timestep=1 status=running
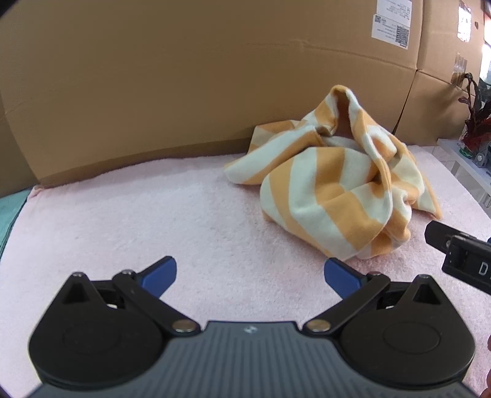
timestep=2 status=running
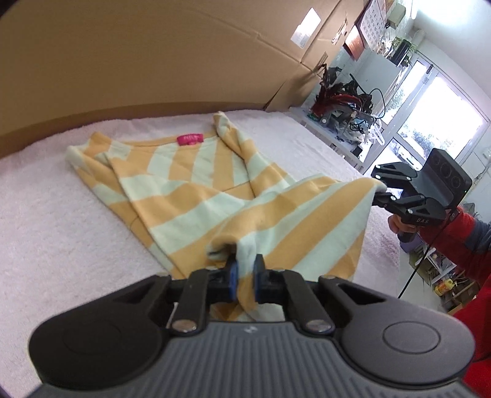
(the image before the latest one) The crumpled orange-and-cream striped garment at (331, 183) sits 7 inches from the camera.
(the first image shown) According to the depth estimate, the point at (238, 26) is 8 inches from the camera.
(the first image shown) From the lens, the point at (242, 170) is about 10 inches away.
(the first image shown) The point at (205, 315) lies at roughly 7 inches from the camera.
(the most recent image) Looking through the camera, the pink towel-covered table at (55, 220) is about 5 inches away.
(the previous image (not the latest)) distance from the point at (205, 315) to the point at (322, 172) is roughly 6 inches
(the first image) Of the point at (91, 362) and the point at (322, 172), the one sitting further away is the point at (322, 172).
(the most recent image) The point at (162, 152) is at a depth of 10 inches.
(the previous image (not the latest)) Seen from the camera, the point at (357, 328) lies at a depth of 2 inches.
